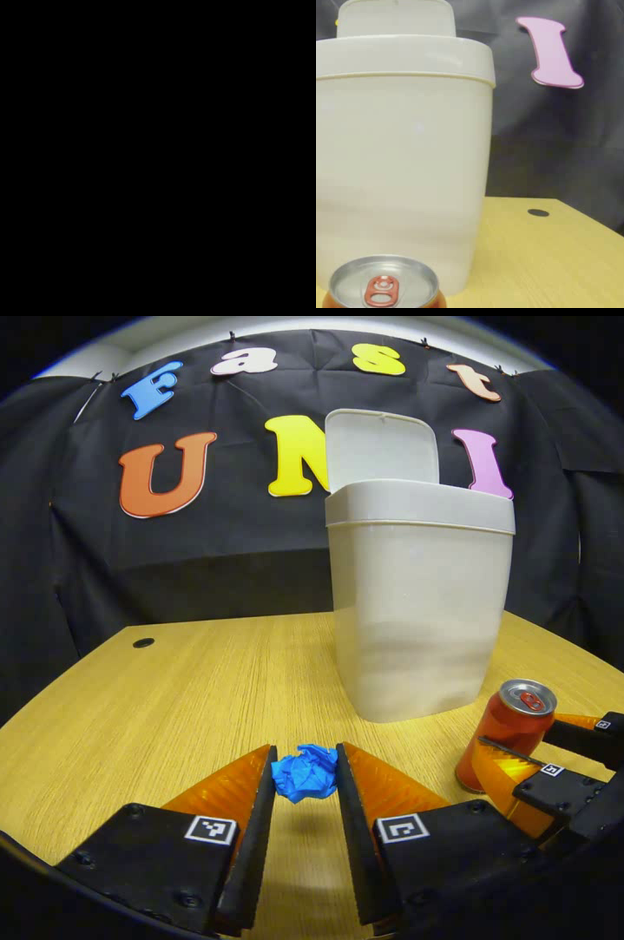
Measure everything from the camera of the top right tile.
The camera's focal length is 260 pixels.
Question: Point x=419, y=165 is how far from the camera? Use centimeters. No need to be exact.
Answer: It's about 22 centimeters away.

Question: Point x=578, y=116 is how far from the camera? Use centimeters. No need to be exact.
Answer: It's about 75 centimeters away.

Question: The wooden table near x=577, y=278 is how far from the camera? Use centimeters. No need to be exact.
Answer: It's about 32 centimeters away.

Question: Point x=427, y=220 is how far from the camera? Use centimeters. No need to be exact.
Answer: It's about 23 centimeters away.

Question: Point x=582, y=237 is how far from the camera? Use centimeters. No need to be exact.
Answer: It's about 48 centimeters away.

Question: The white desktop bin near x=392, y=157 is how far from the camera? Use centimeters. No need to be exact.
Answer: It's about 22 centimeters away.

